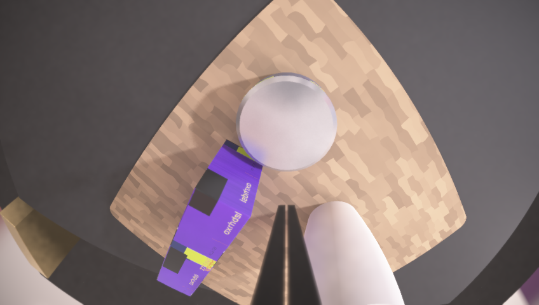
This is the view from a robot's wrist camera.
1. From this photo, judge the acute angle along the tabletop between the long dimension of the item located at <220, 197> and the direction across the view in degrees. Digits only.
60
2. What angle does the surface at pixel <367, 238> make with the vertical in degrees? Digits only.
8
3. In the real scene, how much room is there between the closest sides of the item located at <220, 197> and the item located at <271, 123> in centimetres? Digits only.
0.9
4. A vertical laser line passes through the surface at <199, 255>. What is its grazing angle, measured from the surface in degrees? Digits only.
90
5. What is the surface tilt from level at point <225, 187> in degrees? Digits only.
90
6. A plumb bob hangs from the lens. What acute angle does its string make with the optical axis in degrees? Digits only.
26
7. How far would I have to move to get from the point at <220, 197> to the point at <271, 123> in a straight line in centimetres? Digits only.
7.1
